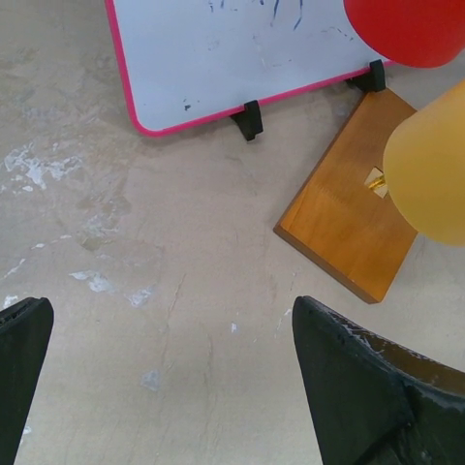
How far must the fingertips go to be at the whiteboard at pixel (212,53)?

Something like 0.275 meters.

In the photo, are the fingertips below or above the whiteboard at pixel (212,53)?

The fingertips appear below the whiteboard at pixel (212,53) in the photo.

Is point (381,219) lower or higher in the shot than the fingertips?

In the shot, point (381,219) appears higher than the fingertips.

